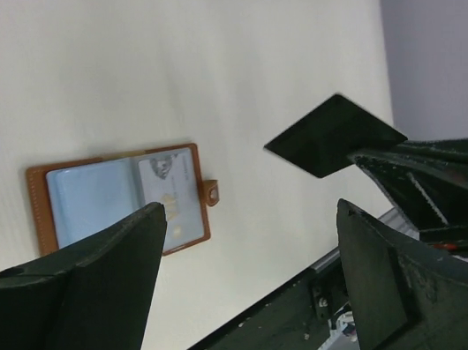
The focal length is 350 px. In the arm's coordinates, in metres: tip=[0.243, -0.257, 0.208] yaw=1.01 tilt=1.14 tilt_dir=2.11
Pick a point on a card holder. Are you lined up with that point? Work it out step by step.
Card holder: pixel (82, 196)
Where the gripper would land if lowered vertically: (95, 201)
Offset right in the image ≈ -0.010 m
Offset up in the image ≈ 0.004 m
Image right, in the arm's axes = (cos(yaw), sin(yaw)) = (cos(1.01), sin(1.01)) = (0.532, 0.847)
Image up, in the arm's axes = (-sin(yaw), cos(yaw)) = (-0.847, 0.532)
Move = offset right × image right + offset up × image up = -0.010 × (0.532, 0.847) + 0.004 × (-0.847, 0.532) = (-0.009, -0.006) m
Target = tip + move = (0.243, -0.257) + (-0.009, -0.006) = (0.234, -0.263) m
Distance to move = √((-0.009)² + (-0.006)²) = 0.011 m
Lined up (within 0.02 m)? 0.011 < 0.02, so yes
